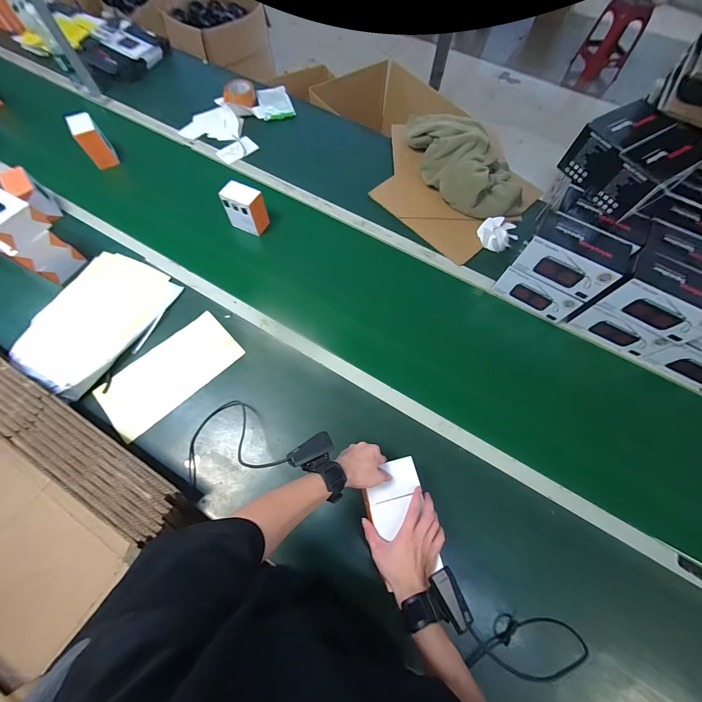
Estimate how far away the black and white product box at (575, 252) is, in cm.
70.7
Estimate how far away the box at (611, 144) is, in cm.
69.8
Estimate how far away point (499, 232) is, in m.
0.870
